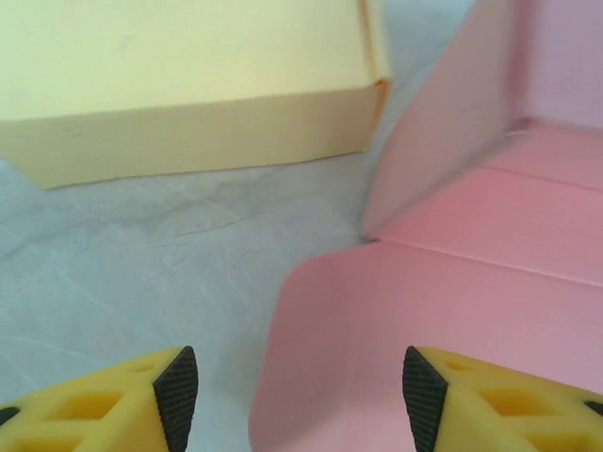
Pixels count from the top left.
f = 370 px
less depth (pixel (217, 217) vs pixel (187, 368)): pixel (187, 368)
real distance pixel (98, 306) to pixel (187, 368): 3 inches
camera range to pixel (277, 243): 6 inches
measured depth of pixel (159, 188): 6 inches
